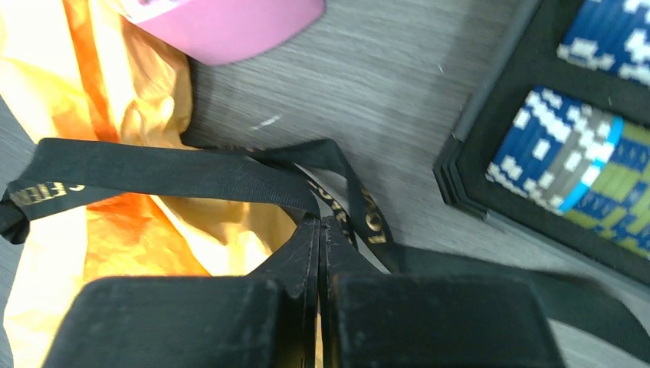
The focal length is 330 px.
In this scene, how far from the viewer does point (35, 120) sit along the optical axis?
0.190 metres

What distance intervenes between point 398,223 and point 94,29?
0.641 ft

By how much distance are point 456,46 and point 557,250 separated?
0.374 feet

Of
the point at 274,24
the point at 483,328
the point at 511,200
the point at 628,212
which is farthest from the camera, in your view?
the point at 274,24

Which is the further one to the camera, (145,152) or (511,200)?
(145,152)

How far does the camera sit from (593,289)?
0.559 ft

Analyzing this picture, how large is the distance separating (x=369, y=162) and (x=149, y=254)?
0.137 meters

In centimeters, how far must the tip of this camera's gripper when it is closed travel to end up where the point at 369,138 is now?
7.3

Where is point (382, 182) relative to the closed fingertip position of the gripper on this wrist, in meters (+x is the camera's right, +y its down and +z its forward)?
(0.037, -0.019, 0.051)

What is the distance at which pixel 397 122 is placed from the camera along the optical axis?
7.62 inches

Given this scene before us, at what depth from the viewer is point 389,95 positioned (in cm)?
19.3

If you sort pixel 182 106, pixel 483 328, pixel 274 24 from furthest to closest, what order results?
pixel 182 106
pixel 274 24
pixel 483 328

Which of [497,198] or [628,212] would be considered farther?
[497,198]

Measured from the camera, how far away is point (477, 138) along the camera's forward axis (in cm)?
13.4

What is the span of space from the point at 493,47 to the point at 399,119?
2.35 inches

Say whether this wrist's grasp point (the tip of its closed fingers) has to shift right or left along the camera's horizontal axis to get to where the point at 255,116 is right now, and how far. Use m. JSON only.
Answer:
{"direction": "left", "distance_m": 0.045}

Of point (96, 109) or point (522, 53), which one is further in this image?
point (96, 109)

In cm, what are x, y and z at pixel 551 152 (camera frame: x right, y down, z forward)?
(7.7, -1.1, 11.3)

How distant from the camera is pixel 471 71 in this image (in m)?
0.177

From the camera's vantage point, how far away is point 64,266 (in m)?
0.197

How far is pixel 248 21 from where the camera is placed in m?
0.180

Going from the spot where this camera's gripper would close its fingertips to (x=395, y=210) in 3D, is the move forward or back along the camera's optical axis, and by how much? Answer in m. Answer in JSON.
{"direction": "forward", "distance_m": 0.051}

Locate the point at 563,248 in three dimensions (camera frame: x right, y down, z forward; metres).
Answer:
(0.093, 0.025, 0.129)

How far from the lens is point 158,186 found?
15.8 centimetres

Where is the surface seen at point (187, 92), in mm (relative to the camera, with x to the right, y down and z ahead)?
(-91, -60, 214)

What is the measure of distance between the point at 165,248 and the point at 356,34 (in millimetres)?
165

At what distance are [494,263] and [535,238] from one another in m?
0.064
